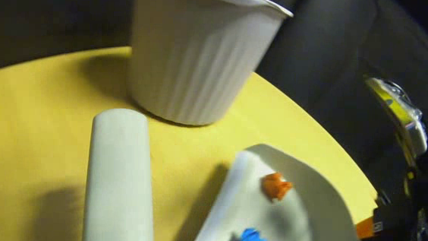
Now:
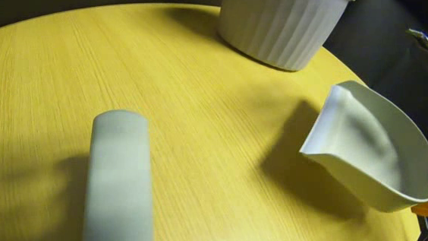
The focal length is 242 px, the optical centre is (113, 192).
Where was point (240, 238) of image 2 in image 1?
out of view
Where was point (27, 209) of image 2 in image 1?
out of view
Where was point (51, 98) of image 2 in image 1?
out of view
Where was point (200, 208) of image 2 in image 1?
out of view
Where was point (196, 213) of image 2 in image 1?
out of view
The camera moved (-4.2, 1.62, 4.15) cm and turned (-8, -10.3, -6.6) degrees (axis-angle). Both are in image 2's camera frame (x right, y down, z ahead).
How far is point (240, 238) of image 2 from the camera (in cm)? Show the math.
Same point in image 1: out of view, so can't triangulate
Estimated depth ≈ 18.6 cm
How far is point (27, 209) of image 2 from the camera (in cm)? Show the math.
Same point in image 1: out of view, so can't triangulate
Estimated depth ≈ 20.1 cm
